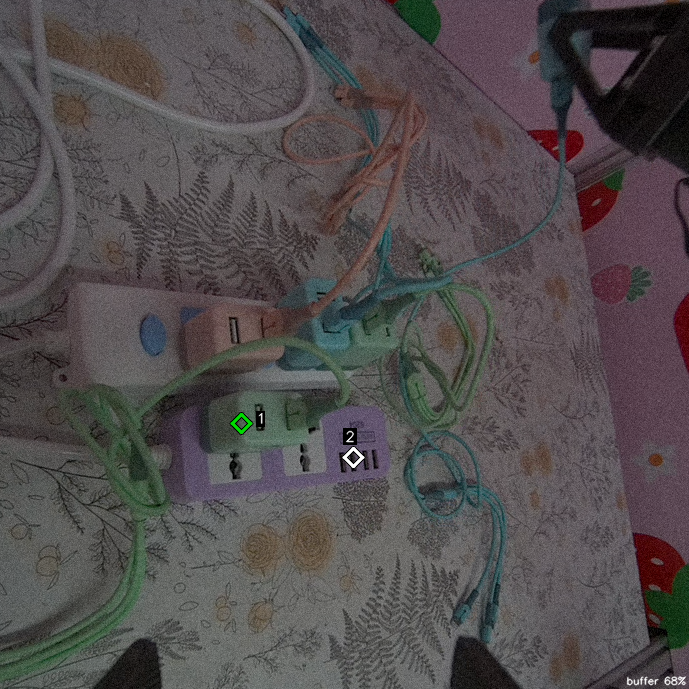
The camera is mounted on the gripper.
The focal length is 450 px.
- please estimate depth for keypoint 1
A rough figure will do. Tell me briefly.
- That's 21 centimeters.
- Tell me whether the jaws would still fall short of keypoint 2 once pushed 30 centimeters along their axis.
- nope
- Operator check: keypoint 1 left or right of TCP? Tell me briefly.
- Left.
